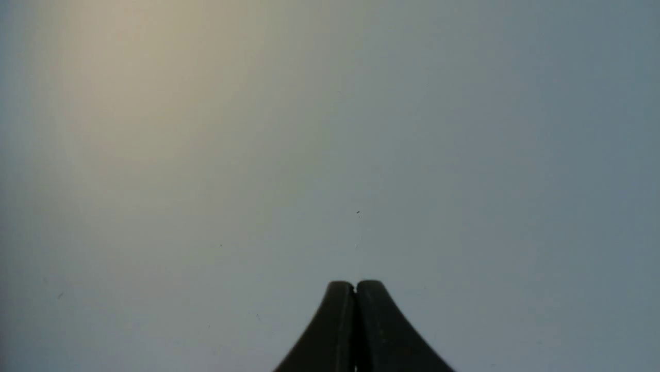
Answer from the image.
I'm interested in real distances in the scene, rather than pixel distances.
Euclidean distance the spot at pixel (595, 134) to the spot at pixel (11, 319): 0.758 m.
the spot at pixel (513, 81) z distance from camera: 0.418 m.
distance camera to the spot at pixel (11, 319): 0.654 m.
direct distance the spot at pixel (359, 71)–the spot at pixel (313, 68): 0.050 m.
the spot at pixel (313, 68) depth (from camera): 0.477 m.
